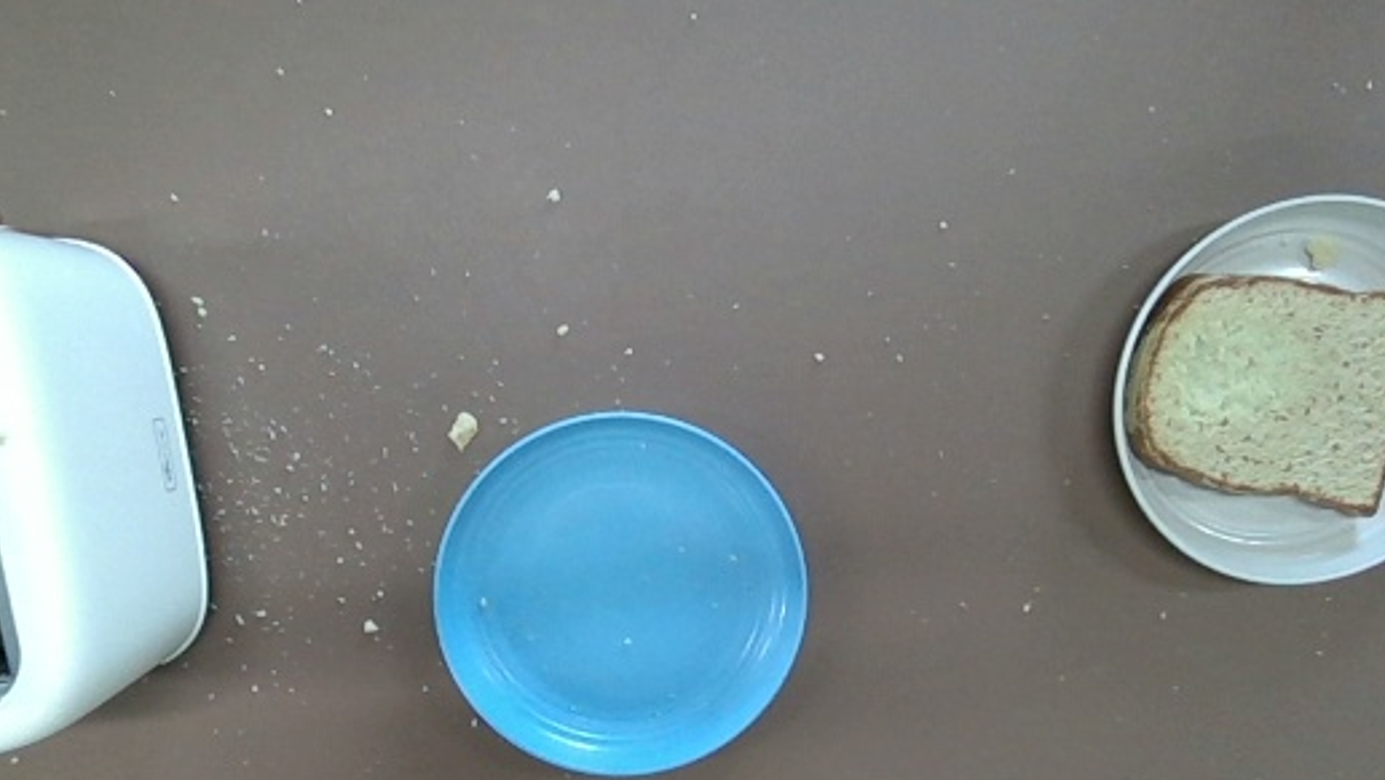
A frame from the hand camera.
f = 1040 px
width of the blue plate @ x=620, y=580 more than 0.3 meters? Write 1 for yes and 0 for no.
0
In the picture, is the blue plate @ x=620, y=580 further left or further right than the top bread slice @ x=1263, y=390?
left
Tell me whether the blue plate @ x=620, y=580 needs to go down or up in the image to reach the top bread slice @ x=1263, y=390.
up
